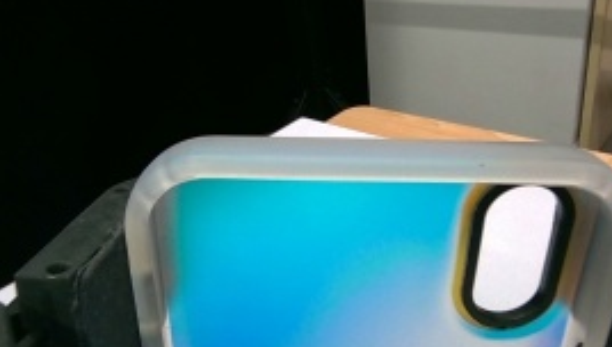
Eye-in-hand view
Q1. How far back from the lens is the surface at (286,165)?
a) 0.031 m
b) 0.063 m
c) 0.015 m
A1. b

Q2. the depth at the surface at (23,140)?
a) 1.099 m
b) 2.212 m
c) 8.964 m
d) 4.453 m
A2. a

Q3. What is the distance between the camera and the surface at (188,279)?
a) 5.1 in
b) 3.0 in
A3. b

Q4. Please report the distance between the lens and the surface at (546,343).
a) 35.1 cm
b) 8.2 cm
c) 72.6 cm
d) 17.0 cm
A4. b

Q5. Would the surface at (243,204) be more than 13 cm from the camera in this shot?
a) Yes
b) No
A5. b

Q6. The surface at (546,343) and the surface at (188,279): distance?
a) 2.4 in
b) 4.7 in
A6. a

